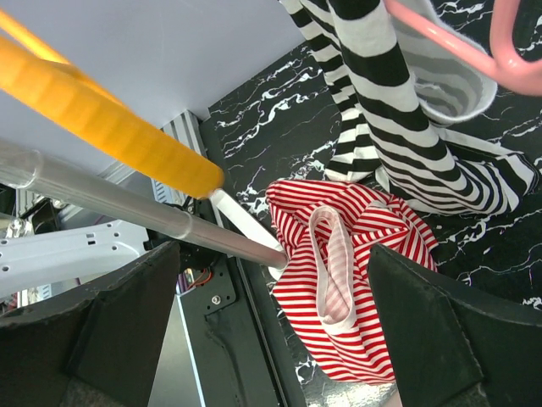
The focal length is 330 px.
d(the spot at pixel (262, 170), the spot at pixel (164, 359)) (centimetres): 36.0
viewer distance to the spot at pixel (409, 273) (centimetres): 10.3
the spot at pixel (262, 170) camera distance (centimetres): 57.2
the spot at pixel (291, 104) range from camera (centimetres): 58.1
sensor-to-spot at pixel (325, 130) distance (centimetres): 53.9
